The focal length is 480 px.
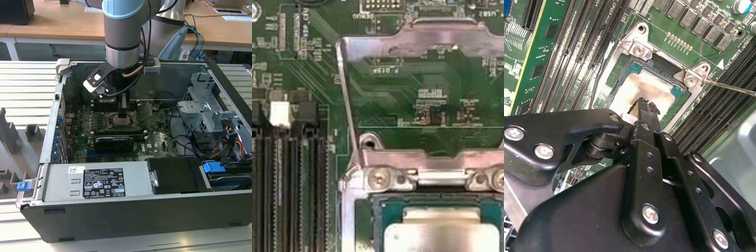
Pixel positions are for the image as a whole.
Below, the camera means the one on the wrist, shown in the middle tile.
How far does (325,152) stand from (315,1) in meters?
0.058

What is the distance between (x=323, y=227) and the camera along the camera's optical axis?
0.186m

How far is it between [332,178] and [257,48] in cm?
5.9

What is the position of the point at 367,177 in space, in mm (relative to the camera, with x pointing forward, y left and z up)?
(180, 4, -19)

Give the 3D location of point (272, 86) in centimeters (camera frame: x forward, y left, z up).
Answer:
(18.9, 4.1, 1.6)

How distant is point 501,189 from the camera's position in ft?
0.573

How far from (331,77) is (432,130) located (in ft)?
0.146

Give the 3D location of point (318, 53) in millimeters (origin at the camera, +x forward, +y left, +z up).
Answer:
(186, 23, 29)

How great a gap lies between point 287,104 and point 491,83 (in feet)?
0.251

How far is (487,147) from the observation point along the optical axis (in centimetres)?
18.0

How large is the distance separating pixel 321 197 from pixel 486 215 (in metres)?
0.063

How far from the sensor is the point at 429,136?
18.3cm

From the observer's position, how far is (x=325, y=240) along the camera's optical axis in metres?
0.186

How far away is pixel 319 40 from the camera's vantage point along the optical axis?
0.611ft

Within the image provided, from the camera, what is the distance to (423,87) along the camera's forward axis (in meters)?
0.182

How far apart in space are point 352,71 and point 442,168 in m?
0.051

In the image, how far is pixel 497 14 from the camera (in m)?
0.179

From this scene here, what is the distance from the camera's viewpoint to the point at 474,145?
0.181 metres
